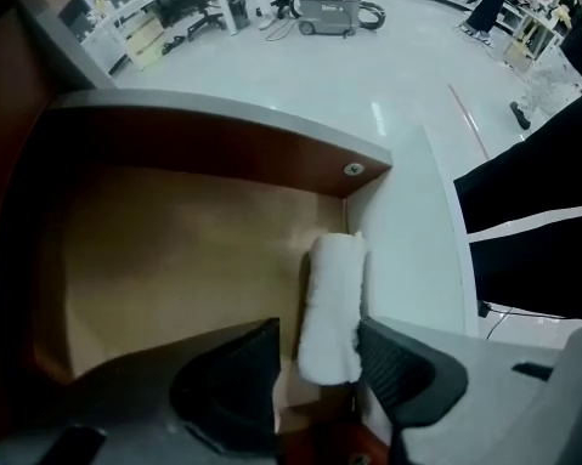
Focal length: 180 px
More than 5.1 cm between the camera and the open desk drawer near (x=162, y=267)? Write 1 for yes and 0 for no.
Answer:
1
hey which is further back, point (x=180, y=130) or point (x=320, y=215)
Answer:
Point (x=320, y=215)
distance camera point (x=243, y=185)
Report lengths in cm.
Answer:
11.9 cm
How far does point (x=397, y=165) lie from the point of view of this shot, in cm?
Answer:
9.6 cm
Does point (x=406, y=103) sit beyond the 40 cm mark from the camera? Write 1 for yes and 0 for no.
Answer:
1
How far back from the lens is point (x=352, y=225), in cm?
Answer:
13.5 cm
